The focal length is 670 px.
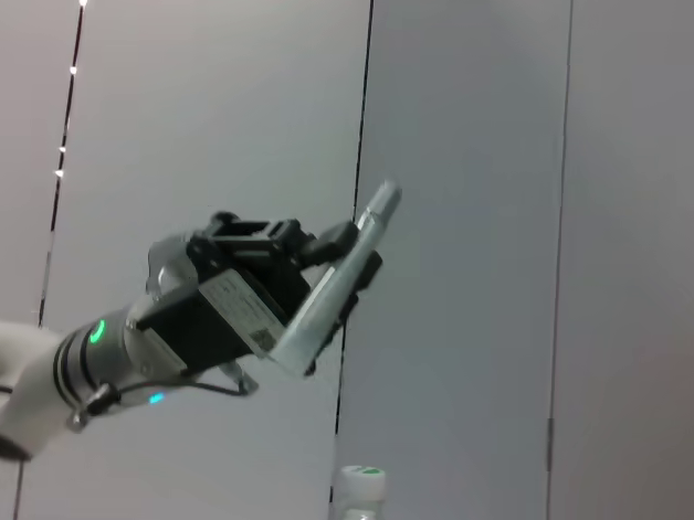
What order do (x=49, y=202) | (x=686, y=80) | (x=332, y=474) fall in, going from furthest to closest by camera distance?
1. (x=332, y=474)
2. (x=49, y=202)
3. (x=686, y=80)

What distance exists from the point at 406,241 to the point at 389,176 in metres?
0.112

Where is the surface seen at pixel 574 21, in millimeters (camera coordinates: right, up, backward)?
(229, 241, -677)

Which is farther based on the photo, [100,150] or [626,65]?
[100,150]

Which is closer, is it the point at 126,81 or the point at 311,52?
the point at 126,81

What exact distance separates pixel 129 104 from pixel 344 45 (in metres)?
0.335

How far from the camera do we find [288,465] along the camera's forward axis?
935 millimetres

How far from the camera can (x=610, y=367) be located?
58.4 centimetres

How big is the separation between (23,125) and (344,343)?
50.7 centimetres

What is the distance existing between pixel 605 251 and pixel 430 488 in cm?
34.6

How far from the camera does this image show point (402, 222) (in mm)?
898

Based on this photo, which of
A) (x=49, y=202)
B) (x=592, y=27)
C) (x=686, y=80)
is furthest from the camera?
(x=49, y=202)

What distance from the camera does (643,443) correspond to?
547 millimetres

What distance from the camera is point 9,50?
32.12 inches

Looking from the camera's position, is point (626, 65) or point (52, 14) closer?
point (626, 65)

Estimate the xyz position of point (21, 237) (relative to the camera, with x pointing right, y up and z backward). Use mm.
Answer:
(-384, 26, -804)

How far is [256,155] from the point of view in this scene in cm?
94.6

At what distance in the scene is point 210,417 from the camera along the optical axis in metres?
0.891

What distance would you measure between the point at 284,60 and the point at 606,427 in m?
0.666

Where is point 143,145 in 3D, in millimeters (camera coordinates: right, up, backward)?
(-264, 149, -878)

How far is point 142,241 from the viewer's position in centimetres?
86.7

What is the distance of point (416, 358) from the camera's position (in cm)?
82.8

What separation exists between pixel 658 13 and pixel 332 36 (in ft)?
1.729
